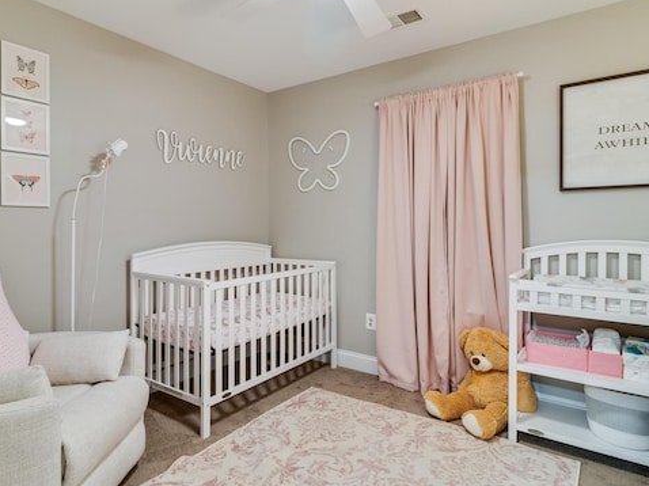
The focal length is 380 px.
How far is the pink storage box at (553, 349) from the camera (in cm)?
189.8
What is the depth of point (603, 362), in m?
1.77
